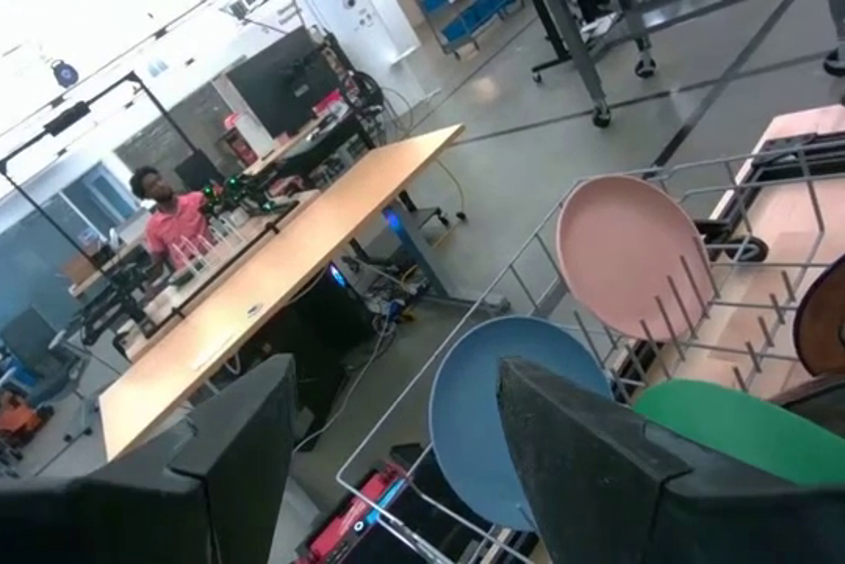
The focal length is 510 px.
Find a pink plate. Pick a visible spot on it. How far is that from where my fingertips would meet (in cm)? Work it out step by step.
Where the fingertips would meet: pixel (399, 376), depth: about 11.0 cm
Pink plate: pixel (626, 234), depth: about 58.1 cm
Ahead = object depth - fingertip depth = 58.1 - 11.0 = 47.1 cm
Right of the fingertips: about 30.6 cm
Down from the fingertips: about -8.0 cm
Straight-line distance = sqrt(ahead^2 + right^2 + down^2) = sqrt(47.1^2 + 30.6^2 + (-8.0)^2) = 56.7 cm
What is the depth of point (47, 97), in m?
3.742
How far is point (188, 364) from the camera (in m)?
1.767
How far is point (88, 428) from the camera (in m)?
3.998
